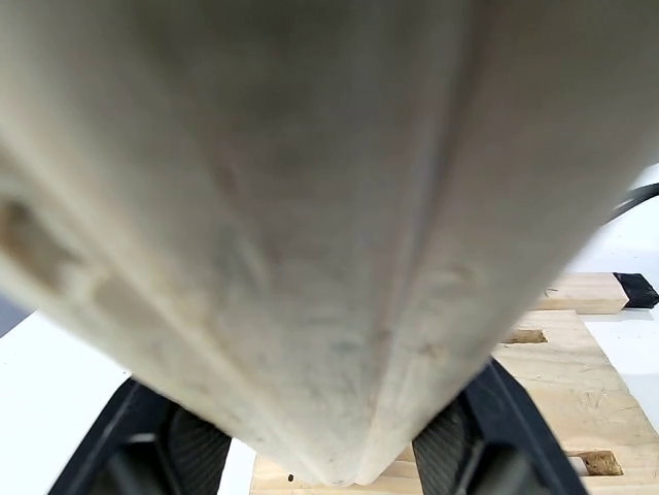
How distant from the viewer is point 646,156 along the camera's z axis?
0.130 ft

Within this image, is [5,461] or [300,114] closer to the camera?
[300,114]

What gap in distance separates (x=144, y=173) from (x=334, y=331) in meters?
0.035

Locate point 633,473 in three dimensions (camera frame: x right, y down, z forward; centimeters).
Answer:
(16.5, 11.0, 16.5)

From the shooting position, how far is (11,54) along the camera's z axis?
0.031 m

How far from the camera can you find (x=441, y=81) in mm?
36

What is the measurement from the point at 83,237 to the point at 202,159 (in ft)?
0.065

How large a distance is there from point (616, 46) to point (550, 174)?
14 millimetres

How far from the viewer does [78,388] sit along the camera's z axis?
0.259 metres

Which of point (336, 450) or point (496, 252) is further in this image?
point (336, 450)

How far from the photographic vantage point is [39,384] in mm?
264

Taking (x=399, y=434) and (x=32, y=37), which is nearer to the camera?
(x=32, y=37)

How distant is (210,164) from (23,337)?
15.60 inches

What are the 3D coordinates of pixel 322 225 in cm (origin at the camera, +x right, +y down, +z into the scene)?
(-0.1, -0.6, 4.4)

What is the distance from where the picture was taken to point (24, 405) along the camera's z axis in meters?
0.250

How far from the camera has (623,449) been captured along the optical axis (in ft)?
0.571

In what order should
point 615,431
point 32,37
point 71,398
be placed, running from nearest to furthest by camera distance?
point 32,37, point 615,431, point 71,398

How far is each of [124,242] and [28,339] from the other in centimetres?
37.5

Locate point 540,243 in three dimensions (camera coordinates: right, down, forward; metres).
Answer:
(0.030, -0.004, 0.045)

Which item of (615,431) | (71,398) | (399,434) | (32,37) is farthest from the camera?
(71,398)

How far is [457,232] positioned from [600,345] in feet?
0.919

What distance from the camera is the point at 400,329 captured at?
0.053 meters

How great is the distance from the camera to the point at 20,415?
0.245m
